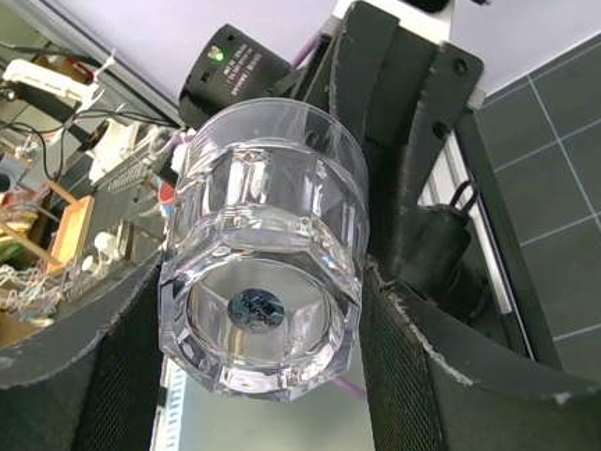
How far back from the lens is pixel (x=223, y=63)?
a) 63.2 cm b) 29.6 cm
b
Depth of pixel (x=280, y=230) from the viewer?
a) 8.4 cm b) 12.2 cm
b
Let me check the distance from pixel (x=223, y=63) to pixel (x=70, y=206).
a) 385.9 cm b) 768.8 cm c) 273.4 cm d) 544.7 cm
a
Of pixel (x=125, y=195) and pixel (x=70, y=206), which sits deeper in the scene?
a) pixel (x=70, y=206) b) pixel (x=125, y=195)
a
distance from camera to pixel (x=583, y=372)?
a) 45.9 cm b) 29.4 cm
a
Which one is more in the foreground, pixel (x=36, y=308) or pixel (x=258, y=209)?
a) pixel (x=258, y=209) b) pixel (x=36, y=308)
a
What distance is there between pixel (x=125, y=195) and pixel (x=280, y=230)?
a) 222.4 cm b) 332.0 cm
b
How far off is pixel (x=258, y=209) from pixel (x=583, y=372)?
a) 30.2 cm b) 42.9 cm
b
